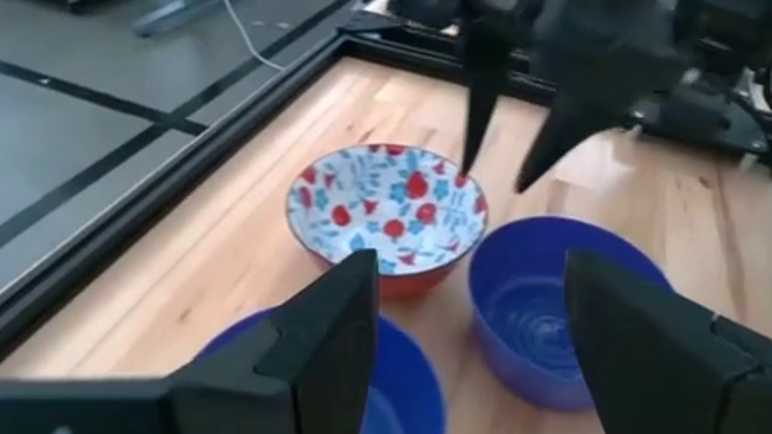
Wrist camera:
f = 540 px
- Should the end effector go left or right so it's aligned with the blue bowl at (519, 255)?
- right
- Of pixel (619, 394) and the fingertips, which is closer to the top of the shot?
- the fingertips
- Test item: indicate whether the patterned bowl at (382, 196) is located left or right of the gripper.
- left
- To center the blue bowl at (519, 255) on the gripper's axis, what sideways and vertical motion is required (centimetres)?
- 4.9 cm to the right, then 10.8 cm down
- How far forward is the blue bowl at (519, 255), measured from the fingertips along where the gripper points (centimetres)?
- 21.7 cm
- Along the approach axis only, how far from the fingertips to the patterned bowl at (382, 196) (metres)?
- 0.257 m
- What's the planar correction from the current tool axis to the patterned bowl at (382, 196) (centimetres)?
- 4.2 cm to the left, then 8.3 cm down
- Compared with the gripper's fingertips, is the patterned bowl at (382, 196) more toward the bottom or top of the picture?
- top
